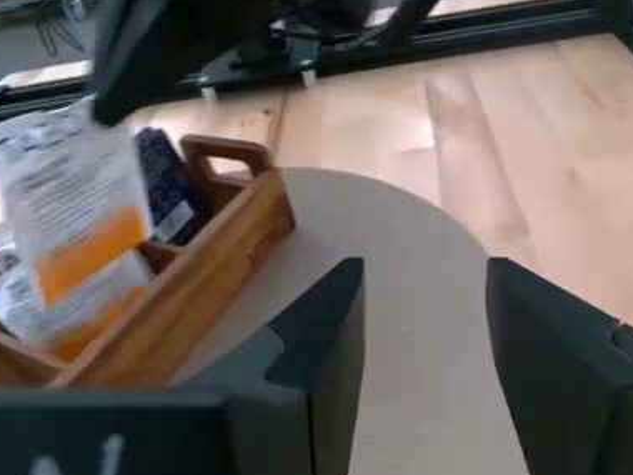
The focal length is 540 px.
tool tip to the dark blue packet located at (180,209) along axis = 23.0 centimeters
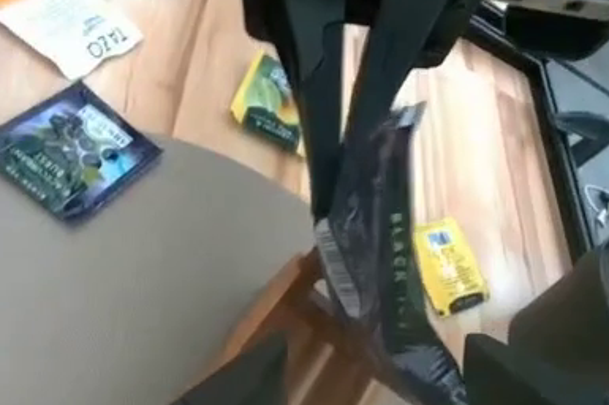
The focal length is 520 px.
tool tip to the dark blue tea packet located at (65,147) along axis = 19.0 centimeters
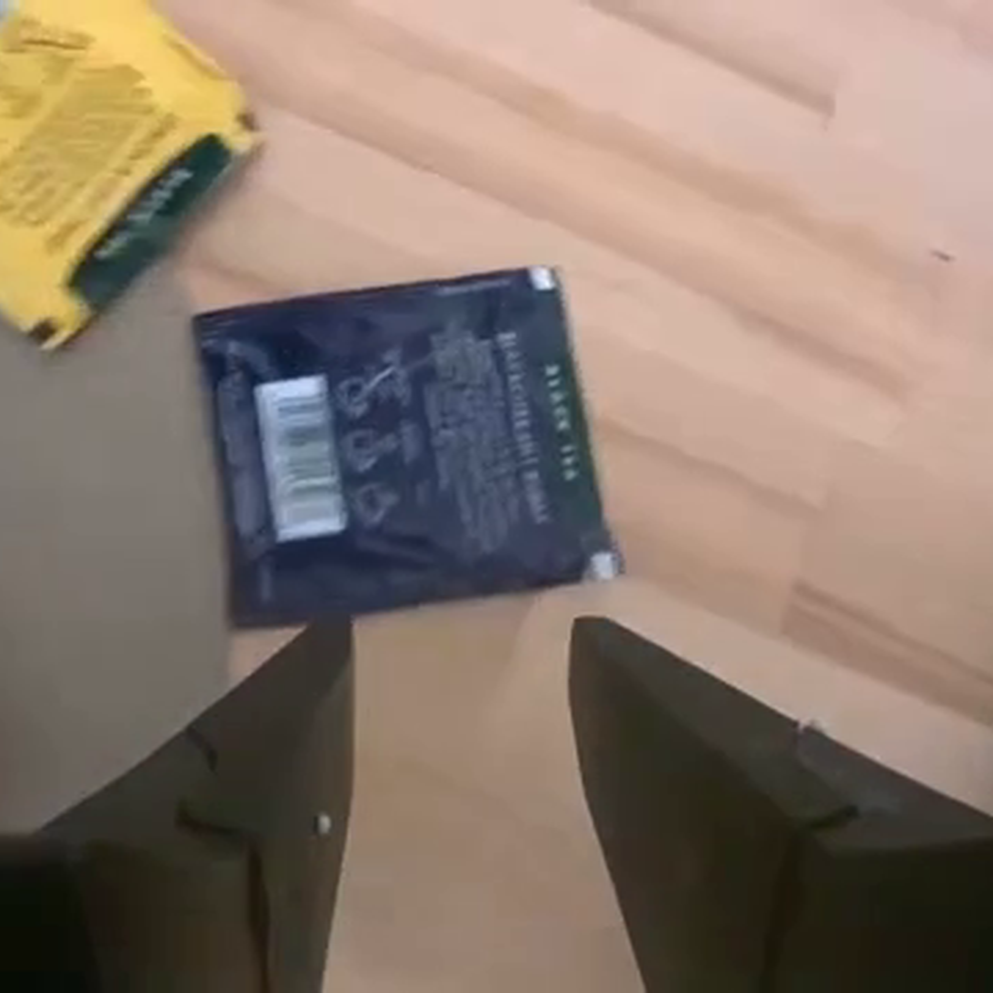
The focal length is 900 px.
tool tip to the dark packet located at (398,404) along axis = 8.1 centimeters
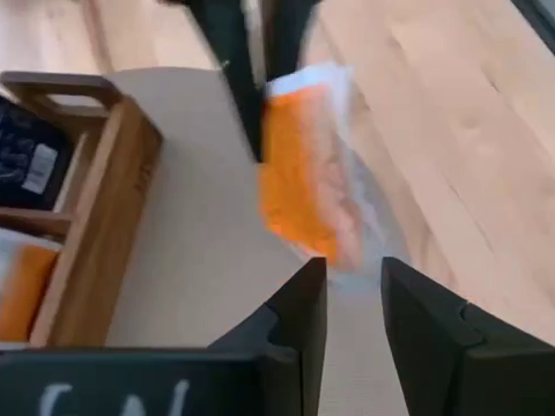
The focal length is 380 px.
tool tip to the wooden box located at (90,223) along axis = 9.3 centimeters
